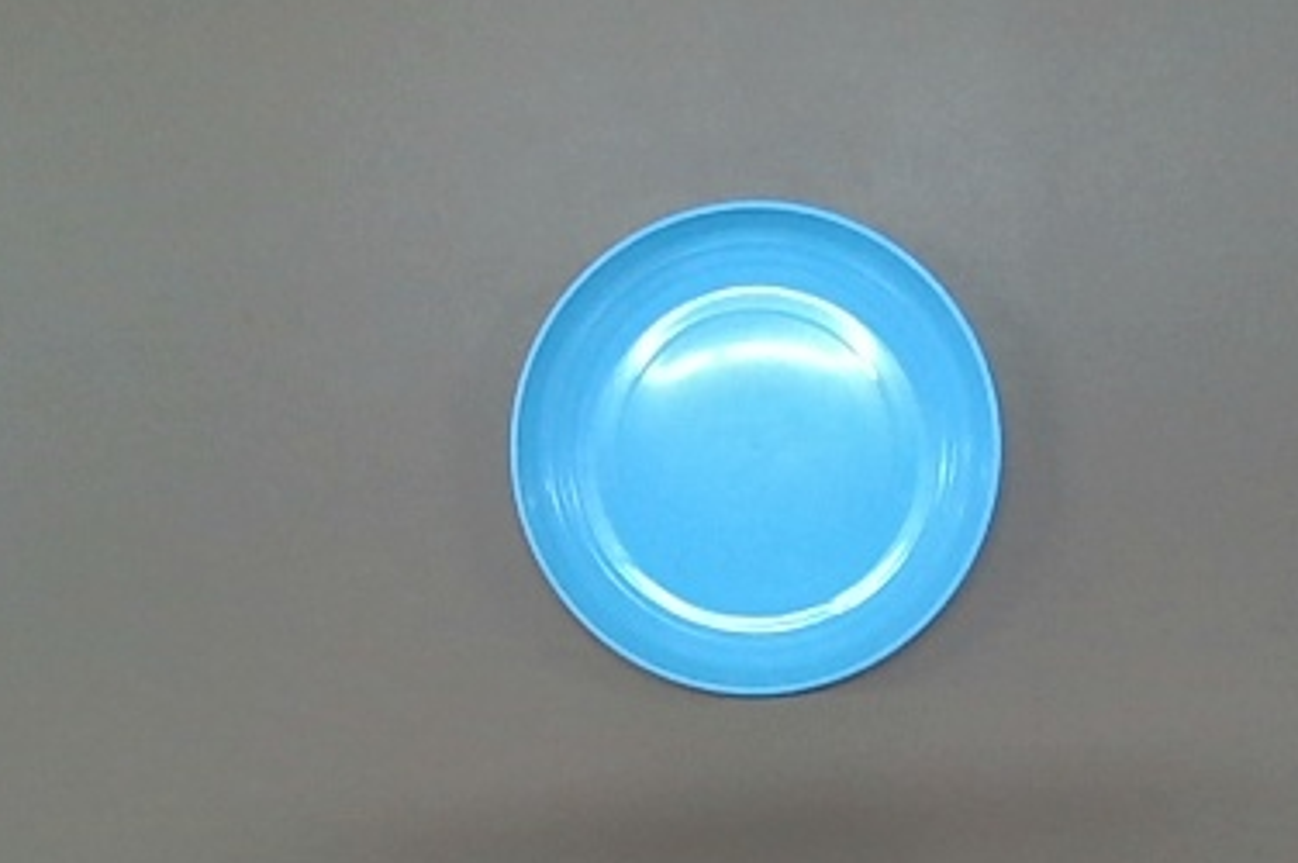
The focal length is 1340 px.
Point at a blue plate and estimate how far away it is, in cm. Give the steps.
Pixel: (761, 412)
Opposite edges: (512, 447), (999, 447)
Span in pixels = 999 - 512 = 487 px
Physical span ≈ 19.7 cm
Depth = focal length · physical span / span in pixels = 1340 · 19.7 / 487 = 54.2 cm
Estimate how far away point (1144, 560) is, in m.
0.559
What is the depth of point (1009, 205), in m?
0.546
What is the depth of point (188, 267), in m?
0.563
